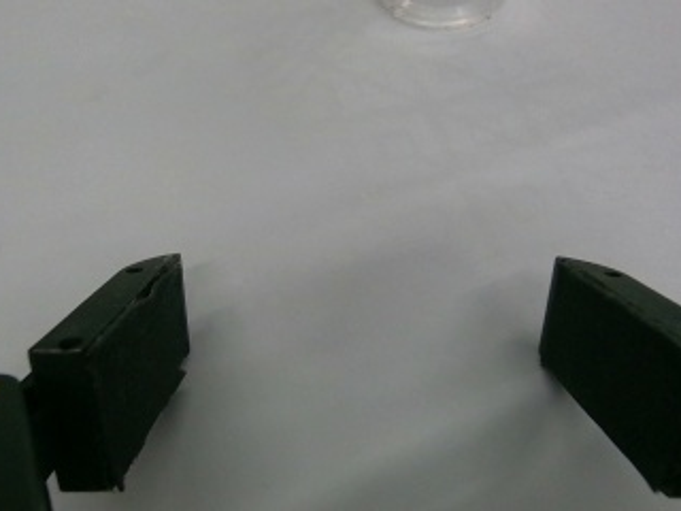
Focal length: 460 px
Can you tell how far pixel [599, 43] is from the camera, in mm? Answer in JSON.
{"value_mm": 162}
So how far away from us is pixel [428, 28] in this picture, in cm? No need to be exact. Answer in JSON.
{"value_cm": 16}
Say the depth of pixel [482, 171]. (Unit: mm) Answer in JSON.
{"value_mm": 135}
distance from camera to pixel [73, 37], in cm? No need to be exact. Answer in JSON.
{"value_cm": 16}
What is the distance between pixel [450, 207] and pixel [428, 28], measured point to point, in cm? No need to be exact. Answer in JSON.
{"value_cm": 8}
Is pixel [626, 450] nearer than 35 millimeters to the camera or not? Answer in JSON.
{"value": false}
